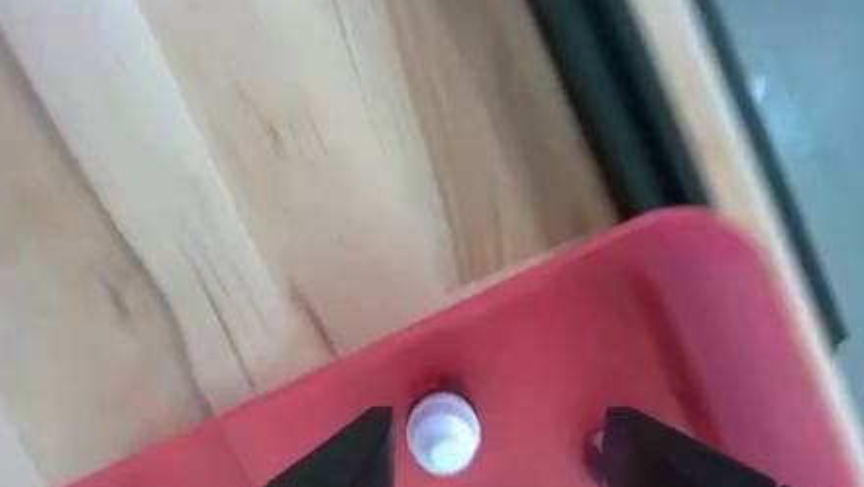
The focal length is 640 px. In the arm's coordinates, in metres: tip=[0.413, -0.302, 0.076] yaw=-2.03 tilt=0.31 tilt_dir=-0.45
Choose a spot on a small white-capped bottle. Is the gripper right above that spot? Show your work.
Small white-capped bottle: at (440, 432)
Going straight down, the gripper lands at: (489, 382)
Gap right in the picture ~ -0.013 m
Gap up in the picture ~ -0.005 m
Picture right, in the arm's axes = (cos(yaw), sin(yaw)) = (cos(-2.03), sin(-2.03)) = (-0.443, -0.896)
Picture up, in the arm's axes = (-sin(yaw), cos(yaw)) = (0.896, -0.443)
Move = gap right * picture right + gap up * picture up = -0.013 * (-0.443, -0.896) + (-0.005) * (0.896, -0.443) = (0.001, 0.014) m
Goal = tip + move = (0.413, -0.302) + (0.001, 0.014) = (0.414, -0.288) m
Length of the move = sqrt(0.001**2 + 0.014**2) = 0.014 m
Lined up (within 0.02 m)? 0.014 < 0.02, so yes
